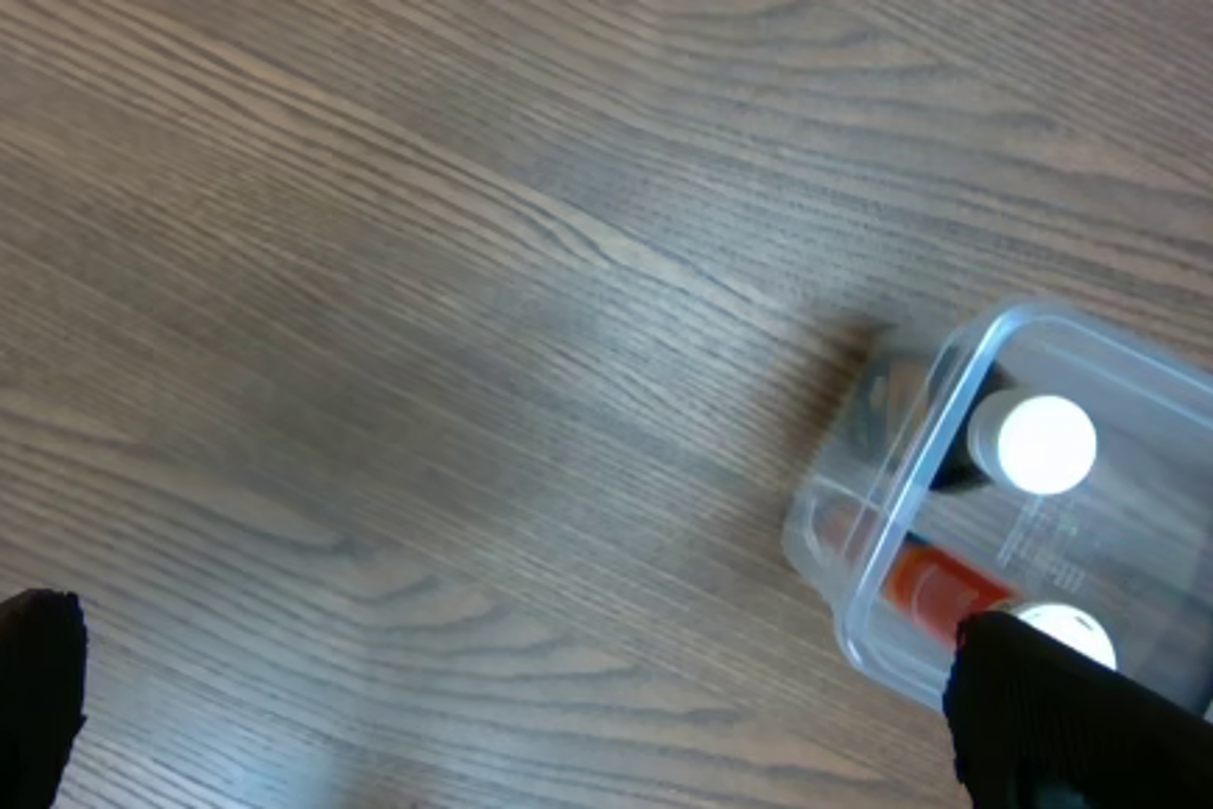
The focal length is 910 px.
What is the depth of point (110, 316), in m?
0.36
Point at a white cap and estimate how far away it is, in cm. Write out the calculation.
Pixel: (1033, 436)
Edge pixels: (1019, 490), (1043, 395)
Apparent size = sqrt((1043 - 1019)^2 + (490 - 395)^2) = 98 px
Real size ≈ 2.9 cm
Depth = focal length * real size / apparent size = 910 * 2.9 / 98 = 26.9 cm
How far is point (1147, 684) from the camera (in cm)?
38.8
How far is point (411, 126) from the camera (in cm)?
36.7
